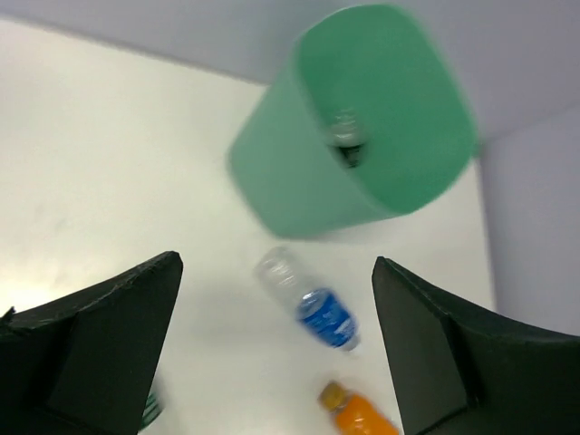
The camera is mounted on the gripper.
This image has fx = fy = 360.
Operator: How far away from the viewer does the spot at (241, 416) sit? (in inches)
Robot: Roughly 18.9 in
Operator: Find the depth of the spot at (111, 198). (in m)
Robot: Roughly 0.461 m
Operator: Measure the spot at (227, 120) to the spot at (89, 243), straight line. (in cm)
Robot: Roughly 26.8 cm
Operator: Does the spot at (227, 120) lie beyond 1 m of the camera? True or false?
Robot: False
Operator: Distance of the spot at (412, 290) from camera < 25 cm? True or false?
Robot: True
